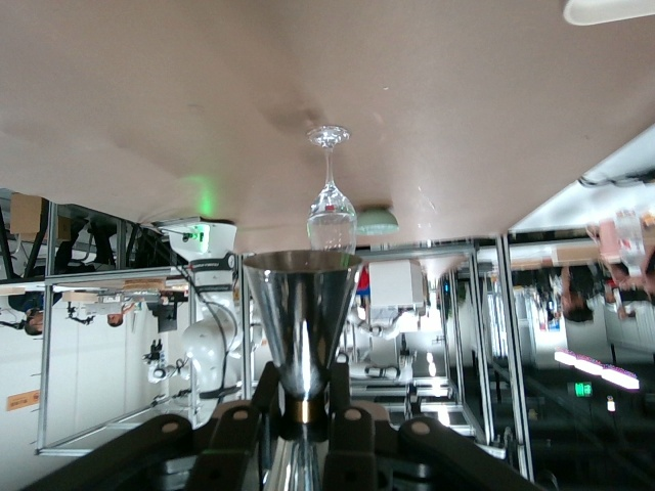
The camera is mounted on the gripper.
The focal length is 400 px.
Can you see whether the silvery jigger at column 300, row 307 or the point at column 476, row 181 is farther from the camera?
point at column 476, row 181
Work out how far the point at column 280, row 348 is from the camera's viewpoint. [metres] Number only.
0.137
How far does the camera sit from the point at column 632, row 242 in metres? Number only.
1.385
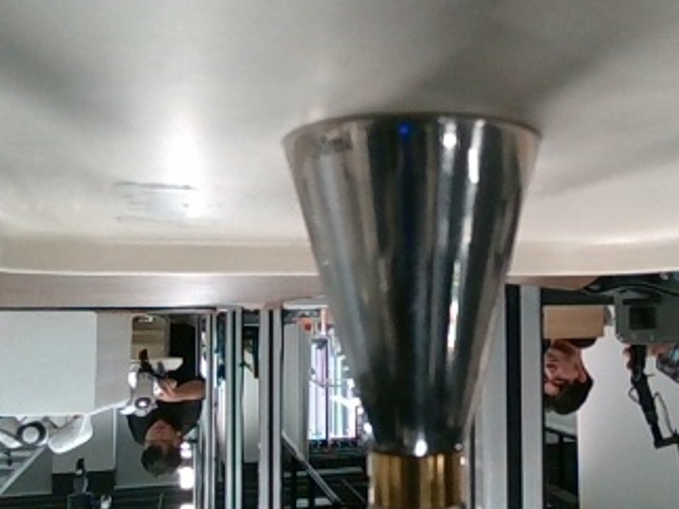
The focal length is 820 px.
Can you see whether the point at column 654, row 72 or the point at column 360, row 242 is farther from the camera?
point at column 360, row 242
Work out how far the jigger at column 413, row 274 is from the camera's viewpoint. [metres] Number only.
0.115
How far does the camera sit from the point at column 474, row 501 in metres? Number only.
0.486
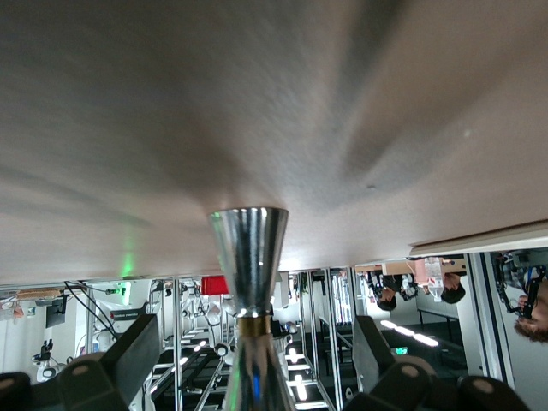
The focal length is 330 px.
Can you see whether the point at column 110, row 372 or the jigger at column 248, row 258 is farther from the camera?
jigger at column 248, row 258
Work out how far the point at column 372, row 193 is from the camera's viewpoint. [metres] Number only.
0.137
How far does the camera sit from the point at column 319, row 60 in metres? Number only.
0.048
